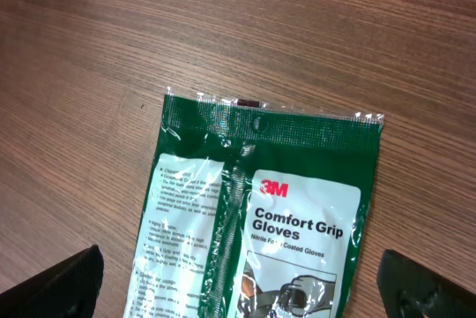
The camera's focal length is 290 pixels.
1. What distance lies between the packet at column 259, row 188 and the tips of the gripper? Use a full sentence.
Distance from the claw tips to the packet at column 259, row 188 is estimated at 7.5 cm.
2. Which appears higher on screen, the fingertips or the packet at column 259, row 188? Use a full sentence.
In the photo, the packet at column 259, row 188 appears higher than the fingertips.
